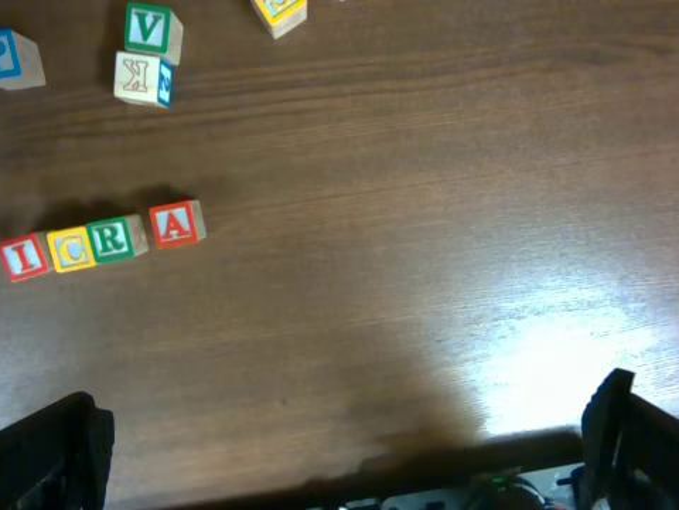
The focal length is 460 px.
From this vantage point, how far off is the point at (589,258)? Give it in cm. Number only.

38.7

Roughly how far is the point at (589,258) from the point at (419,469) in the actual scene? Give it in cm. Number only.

23.2

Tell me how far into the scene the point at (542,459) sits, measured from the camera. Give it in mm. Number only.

386

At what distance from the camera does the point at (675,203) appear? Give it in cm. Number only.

38.5

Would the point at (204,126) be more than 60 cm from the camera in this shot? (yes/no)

No

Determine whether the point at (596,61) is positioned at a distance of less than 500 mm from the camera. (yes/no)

Yes

